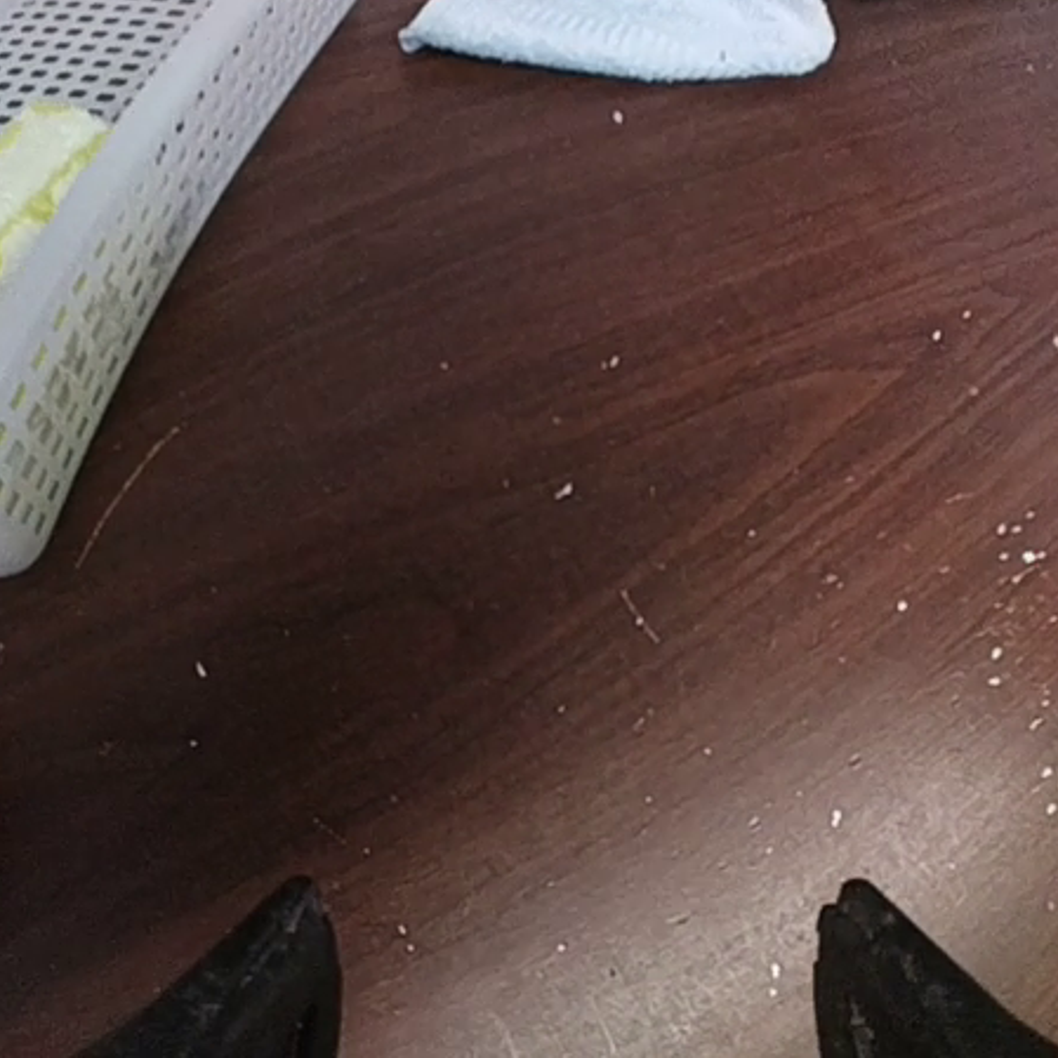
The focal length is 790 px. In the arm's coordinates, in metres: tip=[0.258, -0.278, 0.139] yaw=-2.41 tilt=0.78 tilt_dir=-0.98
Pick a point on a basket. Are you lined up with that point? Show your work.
Basket: pixel (116, 27)
Going straight down, the gripper lands at: (514, 853)
Error right in the image ≈ -0.195 m
Error up in the image ≈ 0.313 m
Image right, in the arm's axes = (cos(yaw), sin(yaw)) = (cos(-2.41), sin(-2.41)) = (-0.744, -0.668)
Image up, in the arm's axes = (-sin(yaw), cos(yaw)) = (0.668, -0.744)
Move = error right × image right + error up × image up = -0.195 × (-0.744, -0.668) + 0.313 × (0.668, -0.744) = (0.354, -0.103) m
Goal = tip + move = (0.258, -0.278) + (0.354, -0.103) = (0.612, -0.381) m
Distance to move = √(0.354² + (-0.103)²) = 0.369 m
Lined up (within 0.02 m)? 0.369 ≥ 0.02, so no
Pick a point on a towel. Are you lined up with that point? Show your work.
Towel: pixel (639, 3)
Going straight down, the gripper lands at: (514, 853)
Error right in the image ≈ 0.036 m
Error up in the image ≈ 0.311 m
Image right, in the arm's axes = (cos(yaw), sin(yaw)) = (cos(-2.41), sin(-2.41)) = (-0.744, -0.668)
Image up, in the arm's axes = (-sin(yaw), cos(yaw)) = (0.668, -0.744)
Move = error right × image right + error up × image up = 0.036 × (-0.744, -0.668) + 0.311 × (0.668, -0.744) = (0.181, -0.255) m
Goal = tip + move = (0.258, -0.278) + (0.181, -0.255) = (0.439, -0.533) m
Distance to move = √(0.181² + (-0.255)²) = 0.313 m
Lined up (within 0.02 m)? 0.313 ≥ 0.02, so no
